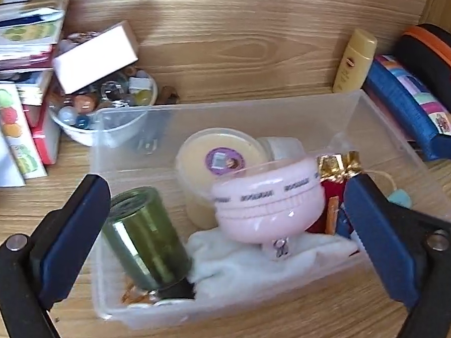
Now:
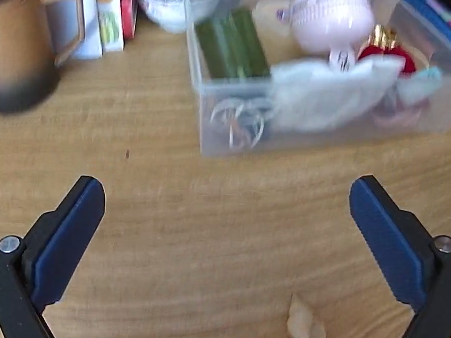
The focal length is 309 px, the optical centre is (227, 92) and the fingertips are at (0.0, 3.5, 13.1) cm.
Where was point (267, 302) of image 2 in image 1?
out of view
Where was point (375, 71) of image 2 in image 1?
[319, 261]
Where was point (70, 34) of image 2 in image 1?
out of view
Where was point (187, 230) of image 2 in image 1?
out of view
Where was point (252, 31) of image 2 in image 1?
[164, 220]
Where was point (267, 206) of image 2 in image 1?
out of view
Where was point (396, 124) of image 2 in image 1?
[349, 269]
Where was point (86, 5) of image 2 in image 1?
out of view
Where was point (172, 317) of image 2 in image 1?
out of view
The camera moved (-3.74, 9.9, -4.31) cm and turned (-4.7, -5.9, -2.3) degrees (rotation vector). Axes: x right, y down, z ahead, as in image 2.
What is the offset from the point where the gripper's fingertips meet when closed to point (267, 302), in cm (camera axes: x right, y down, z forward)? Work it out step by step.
Same point in image 1: out of view, so can't triangulate
Estimated depth ≈ 14.6 cm
Right of the camera ≈ 2.3 cm
Down from the camera ≈ 12.0 cm
Offset = (right, down, depth) - fingertips = (2.3, 12.0, 14.6) - (0.0, 3.5, 13.1) = (2.3, 8.5, 1.5) cm
Would closing now pinch that exact spot? no
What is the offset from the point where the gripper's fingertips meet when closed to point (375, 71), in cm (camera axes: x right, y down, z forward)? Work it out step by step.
Same point in image 1: (319, 261)
Lens distortion: too large to triangulate
Estimated depth ≈ 19.3 cm
Right of the camera ≈ 10.1 cm
Down from the camera ≈ -1.4 cm
Offset = (right, down, depth) - fingertips = (10.1, -1.4, 19.3) - (0.0, 3.5, 13.1) = (10.1, -4.9, 6.2) cm
Would closing now pinch that exact spot? no
